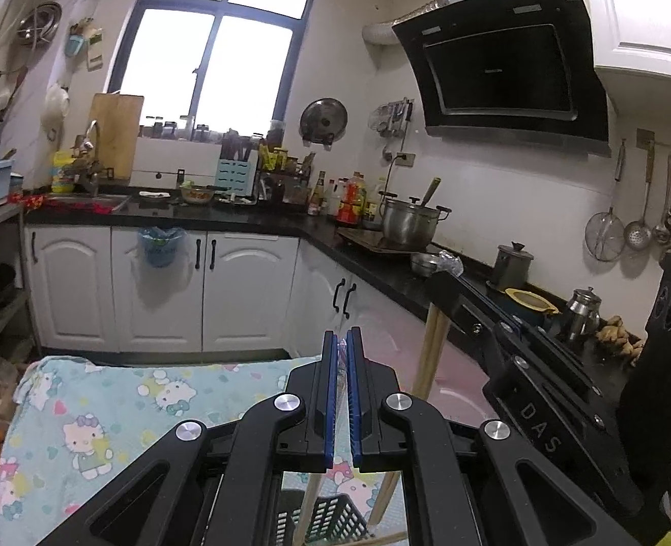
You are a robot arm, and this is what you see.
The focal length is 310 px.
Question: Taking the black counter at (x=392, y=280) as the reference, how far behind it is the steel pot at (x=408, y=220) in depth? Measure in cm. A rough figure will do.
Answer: roughly 27 cm

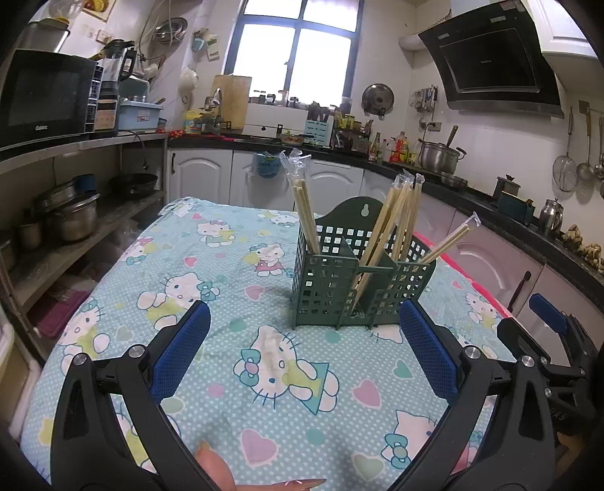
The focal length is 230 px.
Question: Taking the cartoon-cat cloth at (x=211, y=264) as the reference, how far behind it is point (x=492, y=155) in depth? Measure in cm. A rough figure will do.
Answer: roughly 55 cm

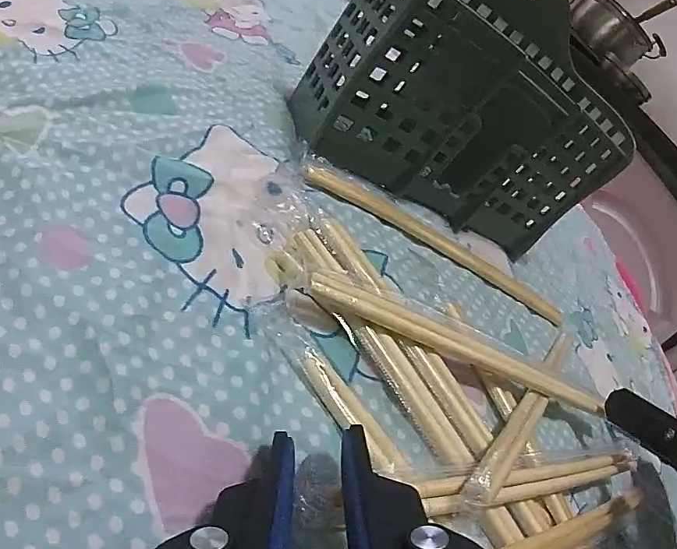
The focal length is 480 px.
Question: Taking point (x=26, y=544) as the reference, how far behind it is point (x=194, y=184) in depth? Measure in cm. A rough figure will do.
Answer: roughly 10 cm

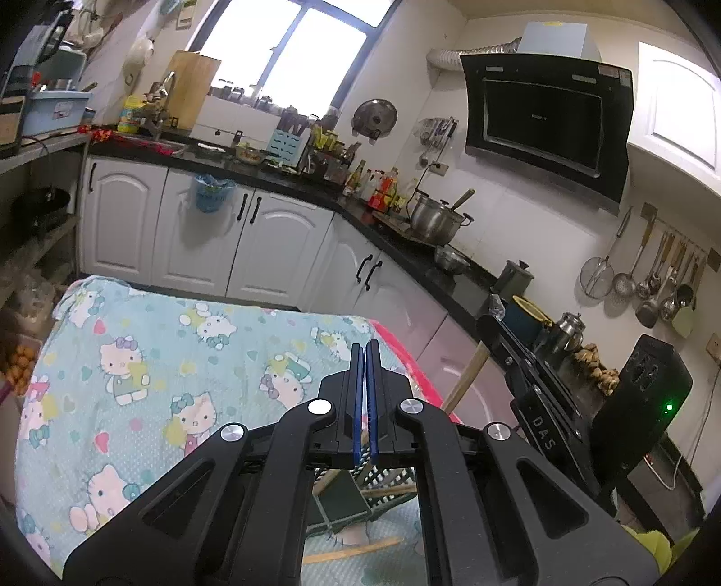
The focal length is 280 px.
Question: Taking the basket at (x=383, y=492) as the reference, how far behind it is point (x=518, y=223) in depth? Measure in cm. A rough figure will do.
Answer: roughly 87 cm

